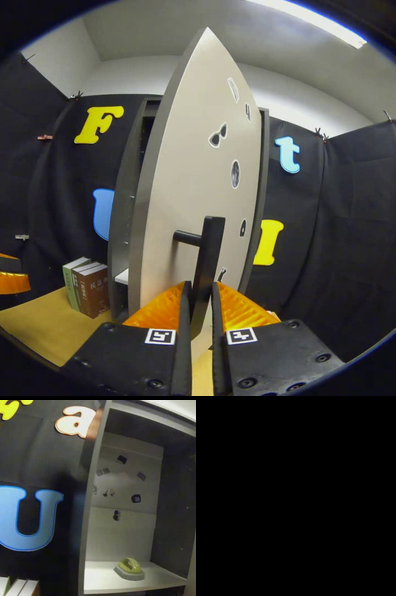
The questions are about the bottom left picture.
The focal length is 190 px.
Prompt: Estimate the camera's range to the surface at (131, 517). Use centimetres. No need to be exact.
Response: 79

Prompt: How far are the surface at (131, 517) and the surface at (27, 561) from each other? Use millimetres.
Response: 538

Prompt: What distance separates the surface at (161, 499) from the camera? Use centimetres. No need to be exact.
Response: 80

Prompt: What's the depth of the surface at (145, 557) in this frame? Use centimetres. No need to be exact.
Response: 79

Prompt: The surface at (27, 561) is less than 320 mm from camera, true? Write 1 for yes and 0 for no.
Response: 0

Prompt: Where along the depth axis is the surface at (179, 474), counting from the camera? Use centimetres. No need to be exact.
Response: 68

